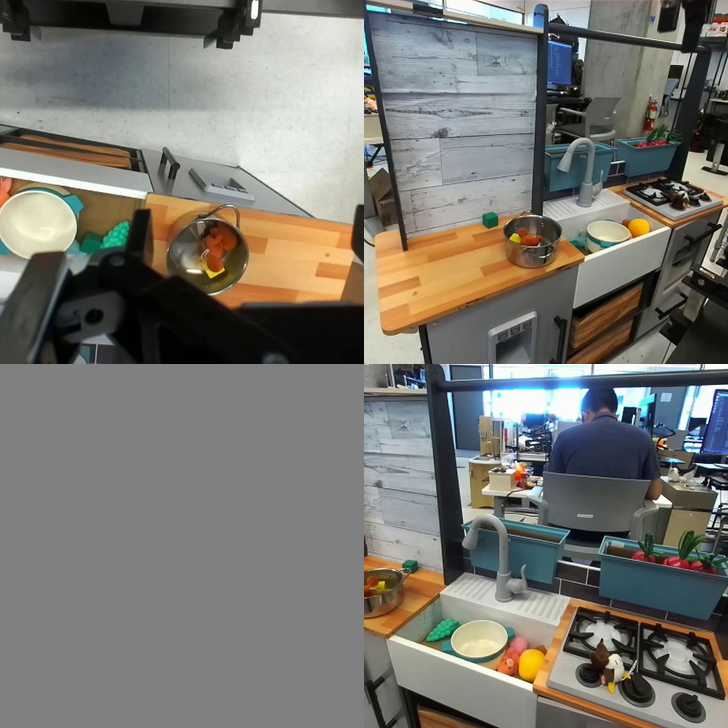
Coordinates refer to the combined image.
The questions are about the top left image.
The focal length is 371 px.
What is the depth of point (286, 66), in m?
1.160
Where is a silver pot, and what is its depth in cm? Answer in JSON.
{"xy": [181, 256], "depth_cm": 63.2}
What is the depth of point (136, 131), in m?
1.138
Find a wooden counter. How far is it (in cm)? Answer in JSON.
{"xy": [293, 253], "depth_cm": 66.7}
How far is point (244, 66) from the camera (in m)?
1.140
